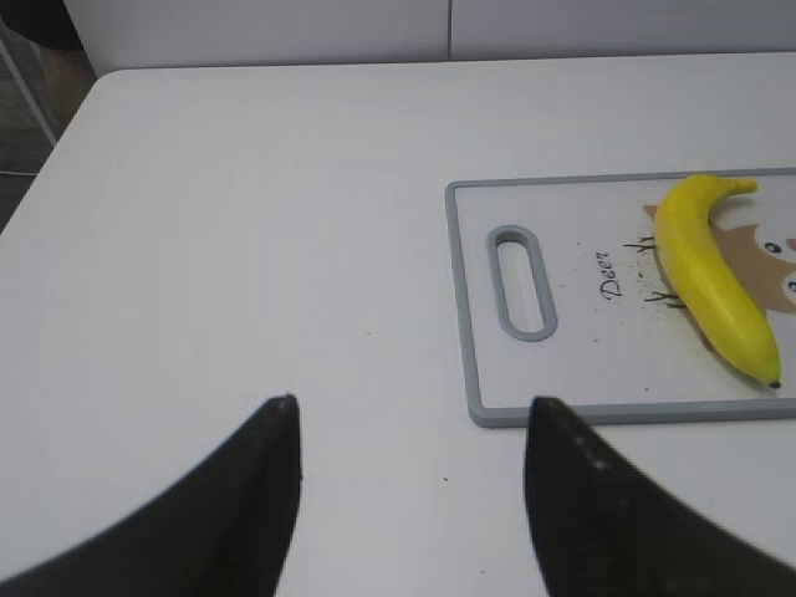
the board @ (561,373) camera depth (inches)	16
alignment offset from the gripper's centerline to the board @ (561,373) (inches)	right 4 and down 5
